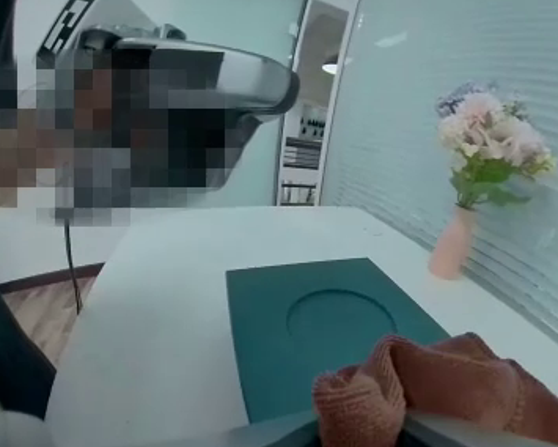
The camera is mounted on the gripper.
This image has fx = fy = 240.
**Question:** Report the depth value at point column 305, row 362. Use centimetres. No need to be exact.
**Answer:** 12 cm

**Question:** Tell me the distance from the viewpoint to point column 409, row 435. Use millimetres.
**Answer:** 52 mm

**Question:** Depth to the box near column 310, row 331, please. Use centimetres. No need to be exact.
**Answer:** 15 cm

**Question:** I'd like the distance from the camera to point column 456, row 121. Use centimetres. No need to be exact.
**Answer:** 24 cm

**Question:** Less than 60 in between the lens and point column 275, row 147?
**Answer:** no

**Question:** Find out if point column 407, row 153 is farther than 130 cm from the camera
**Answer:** no

